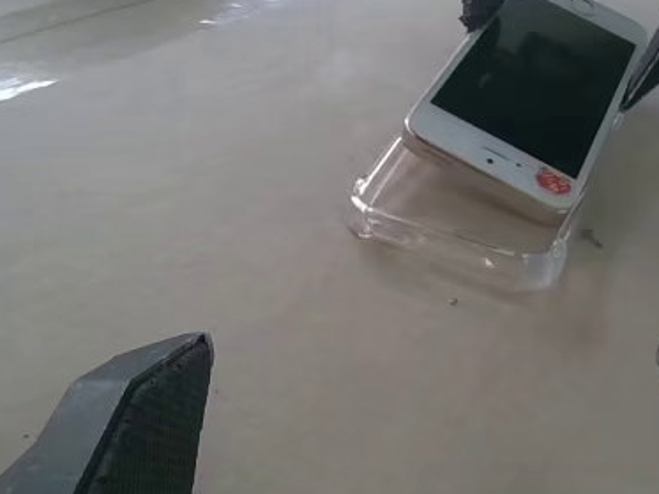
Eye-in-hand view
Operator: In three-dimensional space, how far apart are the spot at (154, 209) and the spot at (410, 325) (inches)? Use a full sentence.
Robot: The 3D distance between the spot at (154, 209) and the spot at (410, 325) comes to 3.0in.
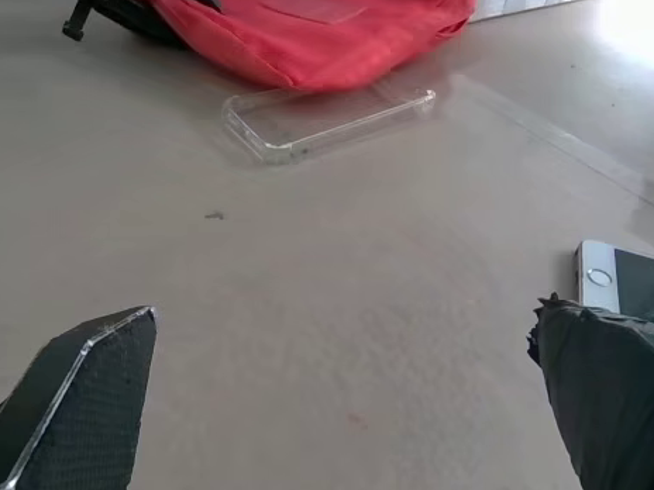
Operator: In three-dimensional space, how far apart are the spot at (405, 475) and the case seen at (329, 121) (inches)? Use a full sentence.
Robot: The 3D distance between the spot at (405, 475) and the case seen at (329, 121) comes to 8.7in.
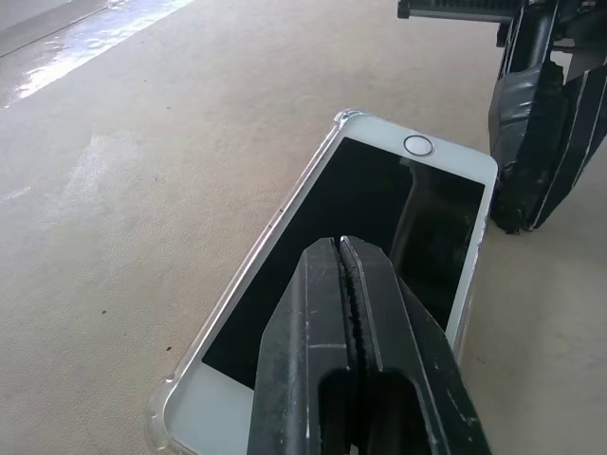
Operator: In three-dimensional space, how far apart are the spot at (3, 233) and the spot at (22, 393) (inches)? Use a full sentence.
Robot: The 3D distance between the spot at (3, 233) and the spot at (22, 393) comes to 2.1in.
